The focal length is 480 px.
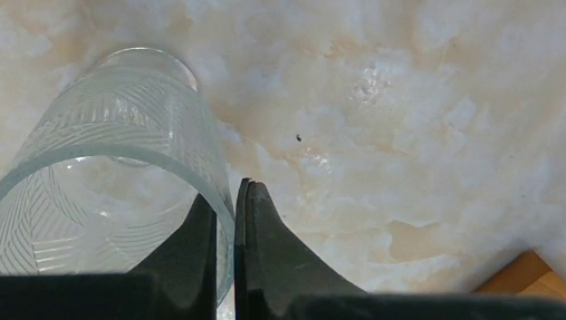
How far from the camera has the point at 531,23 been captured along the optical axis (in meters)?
0.237

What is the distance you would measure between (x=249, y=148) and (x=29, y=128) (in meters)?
0.106

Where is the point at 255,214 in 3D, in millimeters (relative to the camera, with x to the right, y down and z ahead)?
(-7, 13, 116)

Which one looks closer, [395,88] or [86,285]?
[86,285]

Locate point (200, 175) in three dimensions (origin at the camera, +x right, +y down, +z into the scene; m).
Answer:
(-0.021, 0.004, 0.119)

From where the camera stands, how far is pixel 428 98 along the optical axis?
9.65 inches

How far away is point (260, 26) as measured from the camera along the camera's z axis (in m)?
0.214

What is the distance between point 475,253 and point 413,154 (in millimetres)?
83

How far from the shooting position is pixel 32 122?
0.214 metres

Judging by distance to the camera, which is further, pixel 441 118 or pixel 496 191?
pixel 496 191

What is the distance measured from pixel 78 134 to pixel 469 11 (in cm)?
18.8

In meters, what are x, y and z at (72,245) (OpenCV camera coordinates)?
(-0.070, 0.028, 0.154)

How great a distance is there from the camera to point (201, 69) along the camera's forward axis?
0.218 meters

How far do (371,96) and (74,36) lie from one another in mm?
141

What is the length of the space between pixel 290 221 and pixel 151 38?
12.2cm

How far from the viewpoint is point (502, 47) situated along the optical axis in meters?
0.239

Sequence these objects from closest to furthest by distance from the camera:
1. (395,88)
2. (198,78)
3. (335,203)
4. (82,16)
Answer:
(82,16), (198,78), (395,88), (335,203)

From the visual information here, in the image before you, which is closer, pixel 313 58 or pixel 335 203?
pixel 313 58

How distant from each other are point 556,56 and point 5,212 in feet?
0.824

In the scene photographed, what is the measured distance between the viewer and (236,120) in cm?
23.2

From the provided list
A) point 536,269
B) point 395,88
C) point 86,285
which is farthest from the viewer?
point 536,269

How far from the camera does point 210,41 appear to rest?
0.697 ft

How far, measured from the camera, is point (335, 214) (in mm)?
268
